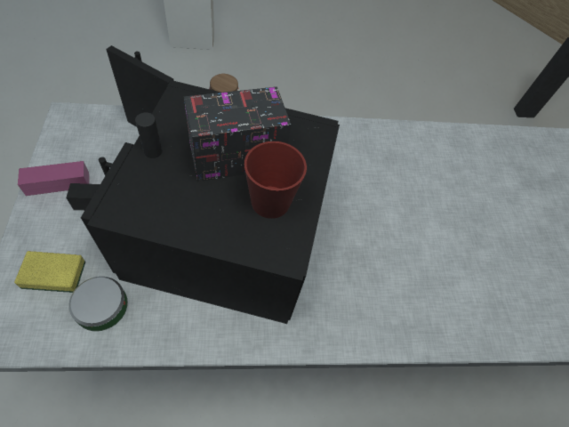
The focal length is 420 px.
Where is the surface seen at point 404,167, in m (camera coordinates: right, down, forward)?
(0.270, -0.102, 0.940)

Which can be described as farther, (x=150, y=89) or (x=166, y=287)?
(x=150, y=89)

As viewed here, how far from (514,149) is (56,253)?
1.008 meters

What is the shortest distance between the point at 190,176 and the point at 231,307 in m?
0.237

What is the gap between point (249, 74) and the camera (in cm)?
200.8

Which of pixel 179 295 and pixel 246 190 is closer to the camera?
pixel 246 190

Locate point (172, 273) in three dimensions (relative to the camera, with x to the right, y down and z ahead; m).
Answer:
(-0.173, 0.093, 0.651)

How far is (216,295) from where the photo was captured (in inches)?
27.09

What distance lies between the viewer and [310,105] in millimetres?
1939

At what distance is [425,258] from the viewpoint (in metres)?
0.822

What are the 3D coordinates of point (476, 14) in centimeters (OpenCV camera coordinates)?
(113.3, -117.5, 248.4)

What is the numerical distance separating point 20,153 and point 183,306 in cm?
131.0

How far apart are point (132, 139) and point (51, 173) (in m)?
0.180

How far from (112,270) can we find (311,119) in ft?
1.421

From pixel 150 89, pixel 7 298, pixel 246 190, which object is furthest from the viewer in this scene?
pixel 150 89

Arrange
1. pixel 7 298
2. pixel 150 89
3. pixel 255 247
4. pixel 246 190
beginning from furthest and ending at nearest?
pixel 150 89 → pixel 7 298 → pixel 246 190 → pixel 255 247

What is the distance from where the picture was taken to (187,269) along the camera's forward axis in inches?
24.62

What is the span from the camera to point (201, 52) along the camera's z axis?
2054mm

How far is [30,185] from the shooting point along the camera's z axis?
0.782m

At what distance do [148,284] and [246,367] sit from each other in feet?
0.718

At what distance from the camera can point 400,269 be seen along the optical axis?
804 mm

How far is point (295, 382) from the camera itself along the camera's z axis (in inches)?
50.87

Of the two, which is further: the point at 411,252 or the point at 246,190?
the point at 411,252
